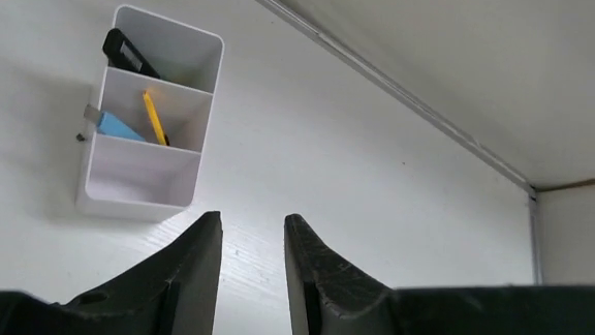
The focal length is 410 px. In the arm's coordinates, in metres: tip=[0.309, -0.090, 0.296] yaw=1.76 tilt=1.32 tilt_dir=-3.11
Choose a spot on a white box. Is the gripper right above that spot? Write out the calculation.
White box: at (138, 175)
Spot straight below the gripper: (102, 292)
Error right in the image ~ 0.014 m
Error up in the image ~ 0.110 m
Image right, in the arm's axes = (cos(yaw), sin(yaw)) = (cos(1.76), sin(1.76)) = (-0.188, 0.982)
Image up, in the arm's axes = (-sin(yaw), cos(yaw)) = (-0.982, -0.188)
Move = error right * image right + error up * image up = 0.014 * (-0.188, 0.982) + 0.110 * (-0.982, -0.188) = (-0.111, -0.007) m
Target = tip + move = (0.309, -0.090) + (-0.111, -0.007) = (0.198, -0.097) m
Distance to move = sqrt((-0.111)**2 + (-0.007)**2) = 0.111 m
Lined up (within 0.02 m)? 0.111 >= 0.02, so no
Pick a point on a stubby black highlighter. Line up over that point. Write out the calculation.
Stubby black highlighter: at (126, 53)
Spot straight below the gripper: (102, 292)
Error right in the image ~ -0.029 m (measured parallel to the ground, though from here the point appears right of the landing spot)
Error up in the image ~ 0.173 m
Image right, in the arm's axes = (cos(yaw), sin(yaw)) = (cos(1.76), sin(1.76)) = (-0.188, 0.982)
Image up, in the arm's axes = (-sin(yaw), cos(yaw)) = (-0.982, -0.188)
Move = error right * image right + error up * image up = -0.029 * (-0.188, 0.982) + 0.173 * (-0.982, -0.188) = (-0.164, -0.061) m
Target = tip + move = (0.309, -0.090) + (-0.164, -0.061) = (0.145, -0.151) m
Distance to move = sqrt((-0.164)**2 + (-0.061)**2) = 0.175 m
Lined up already (within 0.02 m)? 0.175 >= 0.02, so no
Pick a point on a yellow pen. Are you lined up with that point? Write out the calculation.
Yellow pen: at (154, 119)
Spot straight below the gripper: (102, 292)
Error right in the image ~ 0.009 m
Error up in the image ~ 0.144 m
Image right, in the arm's axes = (cos(yaw), sin(yaw)) = (cos(1.76), sin(1.76)) = (-0.188, 0.982)
Image up, in the arm's axes = (-sin(yaw), cos(yaw)) = (-0.982, -0.188)
Move = error right * image right + error up * image up = 0.009 * (-0.188, 0.982) + 0.144 * (-0.982, -0.188) = (-0.143, -0.018) m
Target = tip + move = (0.309, -0.090) + (-0.143, -0.018) = (0.166, -0.108) m
Distance to move = sqrt((-0.143)**2 + (-0.018)**2) = 0.144 m
Lined up (within 0.02 m)? 0.144 >= 0.02, so no
